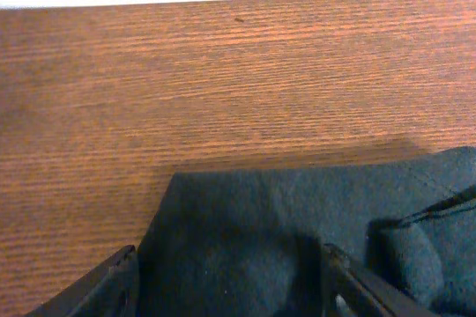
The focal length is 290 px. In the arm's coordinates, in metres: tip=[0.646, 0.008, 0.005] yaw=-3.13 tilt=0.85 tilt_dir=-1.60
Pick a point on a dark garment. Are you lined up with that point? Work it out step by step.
Dark garment: pixel (416, 215)
Going straight down, the gripper lands at: (229, 260)
Error right in the image ≈ 0.065 m
Error up in the image ≈ 0.014 m
Image right, in the arm's axes = (cos(yaw), sin(yaw)) = (cos(-3.13), sin(-3.13)) = (-1.000, -0.012)
Image up, in the arm's axes = (-sin(yaw), cos(yaw)) = (0.012, -1.000)
Move = error right × image right + error up × image up = 0.065 × (-1.000, -0.012) + 0.014 × (0.012, -1.000) = (-0.065, -0.015) m
Target = tip + move = (0.646, 0.008) + (-0.065, -0.015) = (0.581, -0.007) m
Distance to move = √((-0.065)² + (-0.015)²) = 0.067 m
Lined up (within 0.02 m)? 0.067 ≥ 0.02, so no
